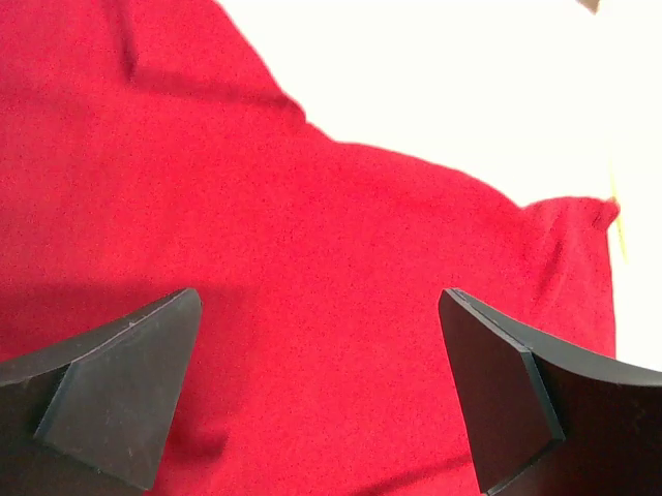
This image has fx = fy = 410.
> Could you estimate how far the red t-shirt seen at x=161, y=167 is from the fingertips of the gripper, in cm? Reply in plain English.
From the end effector fingertips to the red t-shirt seen at x=161, y=167 it is 12.4 cm.
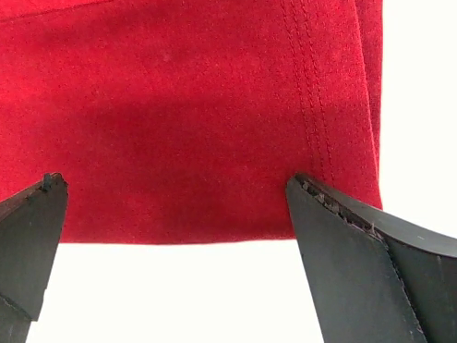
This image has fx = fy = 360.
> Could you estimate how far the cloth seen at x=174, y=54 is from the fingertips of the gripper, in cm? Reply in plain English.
From the end effector fingertips to the cloth seen at x=174, y=54 it is 5.1 cm.
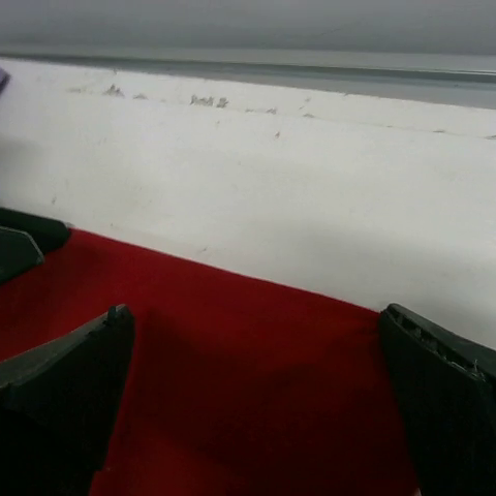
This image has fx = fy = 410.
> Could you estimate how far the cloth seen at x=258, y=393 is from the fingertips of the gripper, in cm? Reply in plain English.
From the end effector fingertips to the cloth seen at x=258, y=393 it is 3.0 cm.
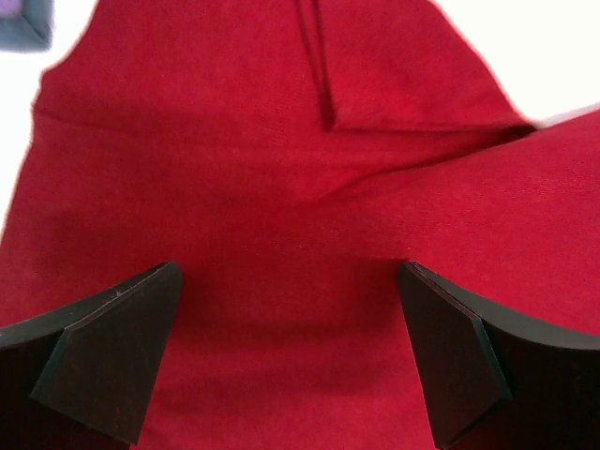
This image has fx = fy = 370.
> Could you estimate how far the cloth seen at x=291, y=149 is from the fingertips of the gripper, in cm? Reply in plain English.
From the end effector fingertips to the cloth seen at x=291, y=149 it is 5.2 cm.
